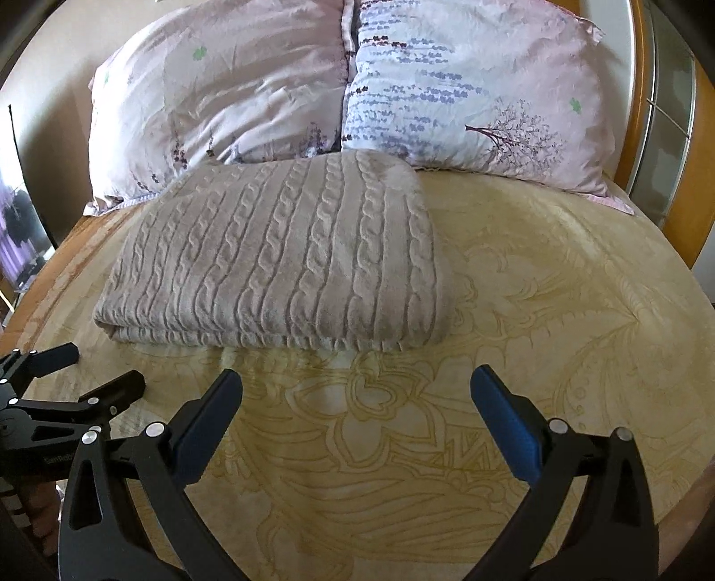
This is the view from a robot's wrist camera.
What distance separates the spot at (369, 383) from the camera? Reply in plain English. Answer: 5.3 inches, roughly.
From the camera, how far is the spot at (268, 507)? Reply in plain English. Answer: About 3.5 inches from the camera.
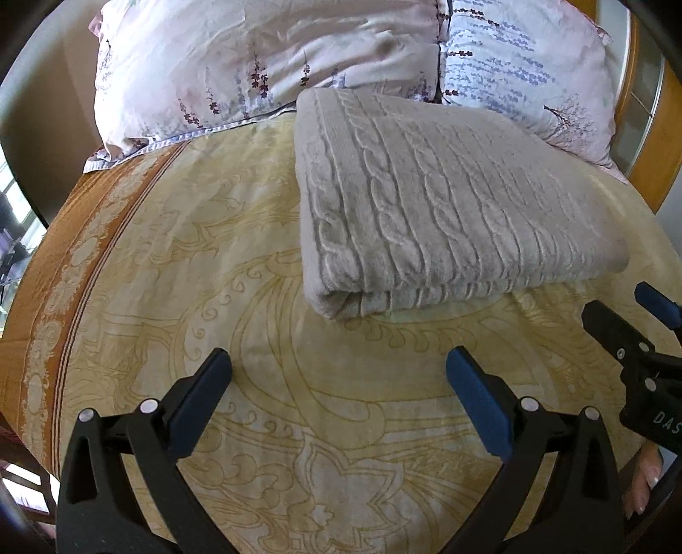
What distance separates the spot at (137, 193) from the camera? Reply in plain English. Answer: 8.5 inches, roughly.
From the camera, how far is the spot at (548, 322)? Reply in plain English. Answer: About 4.7 inches from the camera.
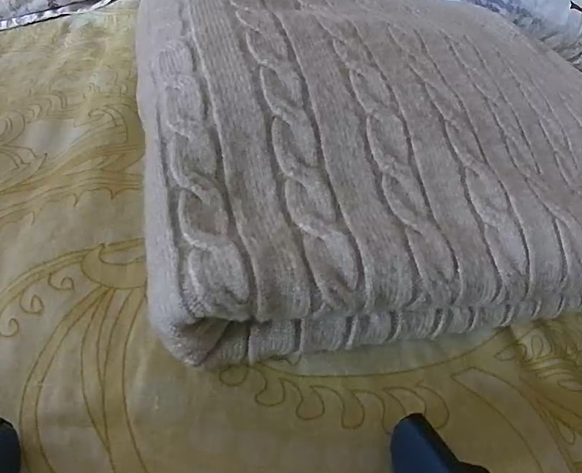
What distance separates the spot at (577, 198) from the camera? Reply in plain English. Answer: 5.6 inches, roughly.
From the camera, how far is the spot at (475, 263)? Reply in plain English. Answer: About 4.6 inches from the camera.
